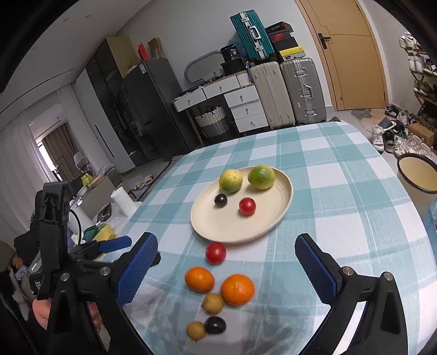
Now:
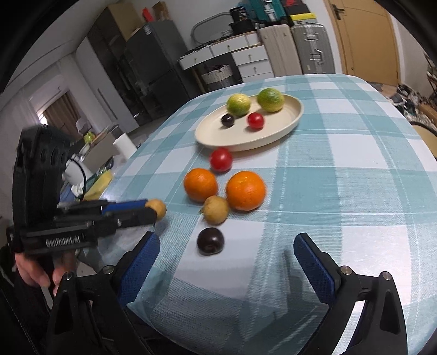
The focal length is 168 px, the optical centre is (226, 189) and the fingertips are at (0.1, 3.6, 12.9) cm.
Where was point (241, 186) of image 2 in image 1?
[233, 290]
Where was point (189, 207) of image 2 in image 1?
[190, 293]
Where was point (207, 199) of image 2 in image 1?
[206, 296]
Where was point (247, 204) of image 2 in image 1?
[238, 303]
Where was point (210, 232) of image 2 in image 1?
[211, 321]
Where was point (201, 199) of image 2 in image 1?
[200, 291]
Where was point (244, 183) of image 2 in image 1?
[235, 288]
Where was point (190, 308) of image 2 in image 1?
out of view
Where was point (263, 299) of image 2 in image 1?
out of view
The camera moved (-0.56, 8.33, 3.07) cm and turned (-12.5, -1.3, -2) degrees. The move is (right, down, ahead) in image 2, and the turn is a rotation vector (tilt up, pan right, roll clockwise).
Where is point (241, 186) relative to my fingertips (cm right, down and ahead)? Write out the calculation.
In image 1: (233, 290)
Lens distortion: too large to triangulate
Estimated depth: about 16.5 cm
Right of the camera = (x - centre x) * depth / focal length = (241 - 226) * 16.5 / 168 = 1.5 cm
Down from the camera = (y - centre y) * depth / focal length = (186 - 189) * 16.5 / 168 = -0.3 cm
Offset = (right, down, depth) - fingertips = (1.5, -0.3, 16.5) - (0.1, 3.6, 12.9) = (1.4, -3.9, 3.6) cm
Is that point where the fingertips would close? no
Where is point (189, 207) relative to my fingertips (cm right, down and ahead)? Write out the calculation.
In image 1: (190, 293)
Lens distortion: too large to triangulate
Estimated depth: about 21.2 cm
Right of the camera: about -4.8 cm
Down from the camera: about 2.4 cm
Offset = (right, down, depth) - fingertips = (-4.8, 2.4, 21.2) - (0.1, 3.6, 12.9) = (-4.9, -1.2, 8.3) cm
Is that point where the fingertips would close? no
